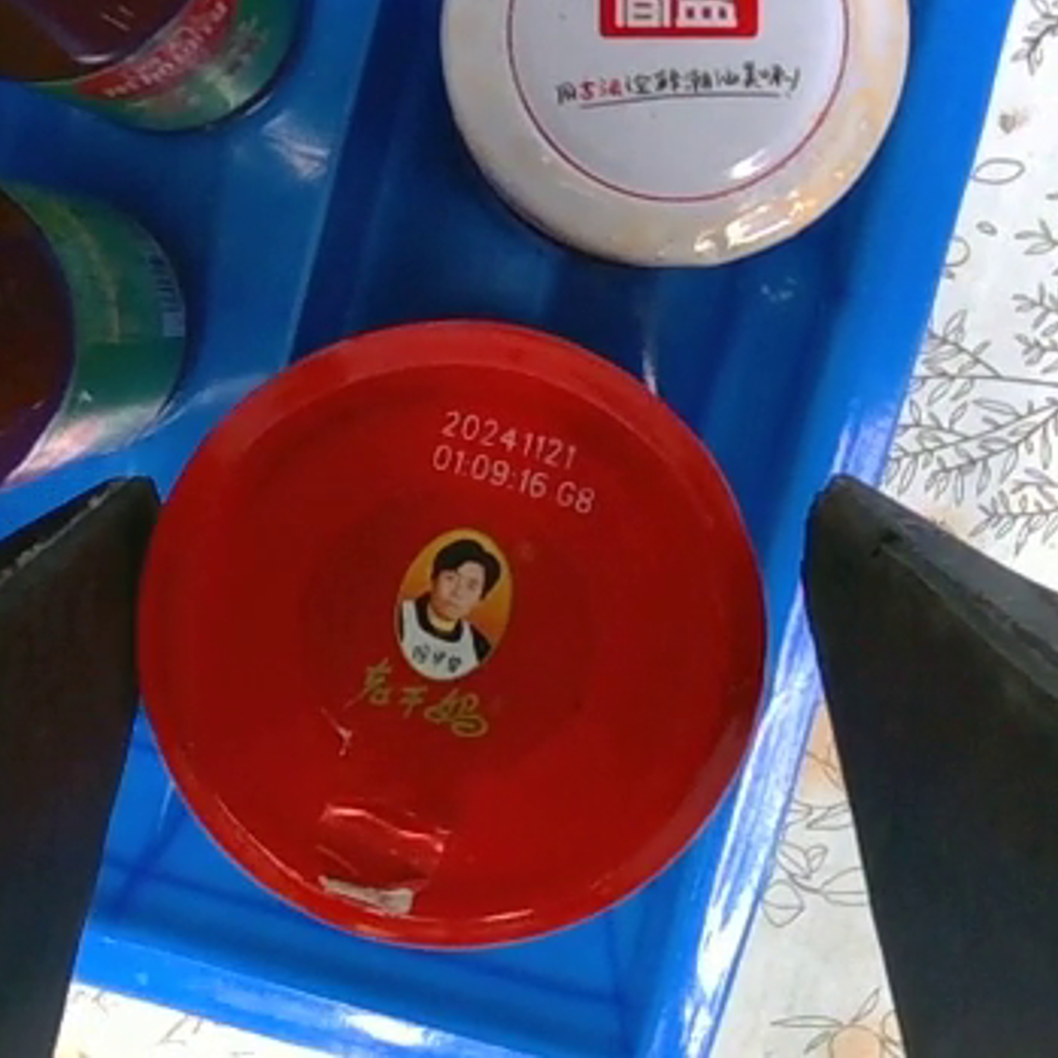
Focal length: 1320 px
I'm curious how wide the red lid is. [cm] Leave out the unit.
6.4
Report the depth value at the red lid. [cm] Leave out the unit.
13.4
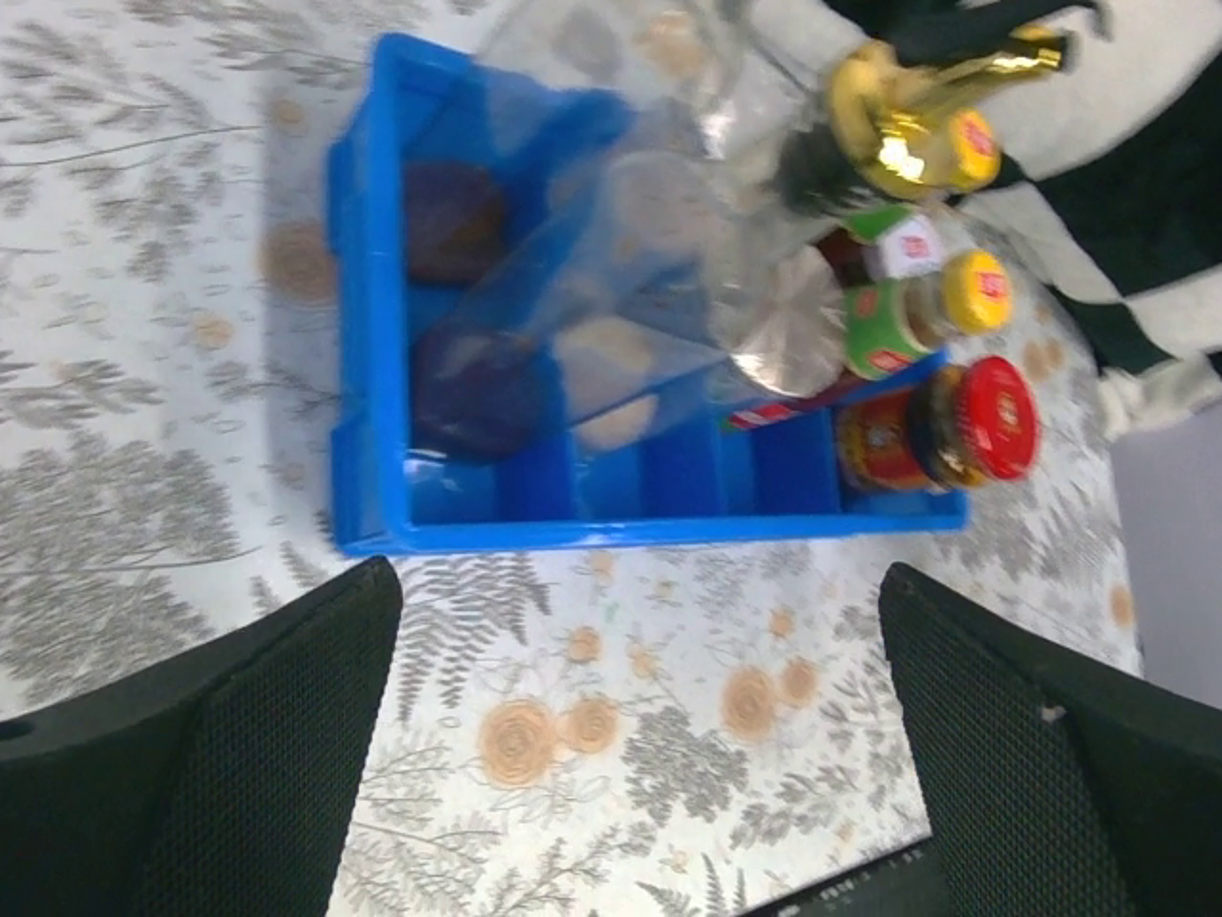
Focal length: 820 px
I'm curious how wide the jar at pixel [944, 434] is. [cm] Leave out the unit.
5.8
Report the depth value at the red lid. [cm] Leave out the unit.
41.2
